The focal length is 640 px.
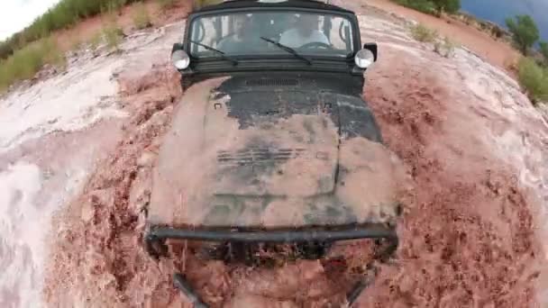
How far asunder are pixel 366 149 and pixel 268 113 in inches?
29.5

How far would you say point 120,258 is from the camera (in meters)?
5.52

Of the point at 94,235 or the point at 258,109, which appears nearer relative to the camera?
the point at 258,109

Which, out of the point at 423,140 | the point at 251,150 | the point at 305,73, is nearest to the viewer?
the point at 251,150

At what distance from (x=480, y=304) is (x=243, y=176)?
2730 millimetres

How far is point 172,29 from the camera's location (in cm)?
1008

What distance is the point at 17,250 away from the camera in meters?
6.09

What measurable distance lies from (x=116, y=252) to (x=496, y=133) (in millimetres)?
4410

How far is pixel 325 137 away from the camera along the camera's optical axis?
4324 mm

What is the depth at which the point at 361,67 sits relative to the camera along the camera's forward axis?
502cm

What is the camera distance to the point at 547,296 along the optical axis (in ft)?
19.3

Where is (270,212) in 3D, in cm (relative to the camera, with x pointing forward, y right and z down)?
(381, -2, 35)

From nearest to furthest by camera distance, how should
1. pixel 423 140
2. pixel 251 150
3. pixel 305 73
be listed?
pixel 251 150, pixel 305 73, pixel 423 140

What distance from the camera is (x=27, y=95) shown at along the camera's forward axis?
8781 millimetres

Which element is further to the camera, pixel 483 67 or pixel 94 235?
pixel 483 67

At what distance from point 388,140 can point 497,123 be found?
1.75m

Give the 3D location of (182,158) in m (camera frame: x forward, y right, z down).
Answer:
(4.22, -0.61, 0.03)

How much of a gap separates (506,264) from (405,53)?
4.04 m

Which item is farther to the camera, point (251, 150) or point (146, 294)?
point (146, 294)

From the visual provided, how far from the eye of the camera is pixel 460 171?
6414mm

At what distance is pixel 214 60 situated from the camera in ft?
16.7

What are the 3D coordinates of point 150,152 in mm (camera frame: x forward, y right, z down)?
(6289, -1227, -13)

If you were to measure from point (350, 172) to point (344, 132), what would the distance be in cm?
40
